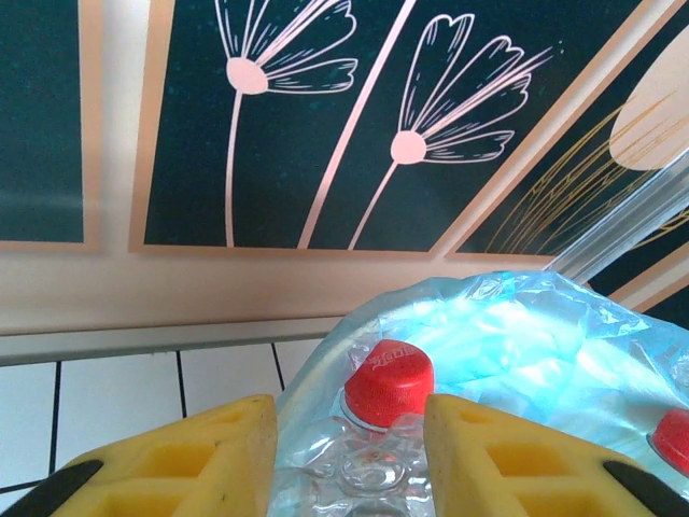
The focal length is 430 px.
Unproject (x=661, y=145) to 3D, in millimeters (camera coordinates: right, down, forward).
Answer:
(357, -129, 471)

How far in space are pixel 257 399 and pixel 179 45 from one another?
0.223 m

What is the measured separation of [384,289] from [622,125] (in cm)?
30.9

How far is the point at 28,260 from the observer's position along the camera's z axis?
0.327 metres

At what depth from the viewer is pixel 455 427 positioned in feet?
0.244

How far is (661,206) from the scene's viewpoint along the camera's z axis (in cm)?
52.6

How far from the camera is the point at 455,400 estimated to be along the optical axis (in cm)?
8.7

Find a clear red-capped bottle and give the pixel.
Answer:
(389,382)

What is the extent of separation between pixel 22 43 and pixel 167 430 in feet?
0.775

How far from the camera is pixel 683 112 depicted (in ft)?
1.423

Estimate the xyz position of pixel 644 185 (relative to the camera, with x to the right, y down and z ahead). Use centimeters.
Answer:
(38.0, -9.5, 53.1)

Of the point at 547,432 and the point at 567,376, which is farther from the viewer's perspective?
the point at 567,376

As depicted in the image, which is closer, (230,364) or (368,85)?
(368,85)

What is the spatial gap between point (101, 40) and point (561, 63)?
12.58 inches

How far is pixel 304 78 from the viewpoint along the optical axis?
276 mm

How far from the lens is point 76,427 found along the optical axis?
348mm

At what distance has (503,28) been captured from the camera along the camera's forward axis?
0.951ft

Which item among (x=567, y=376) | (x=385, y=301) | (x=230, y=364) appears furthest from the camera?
(x=230, y=364)
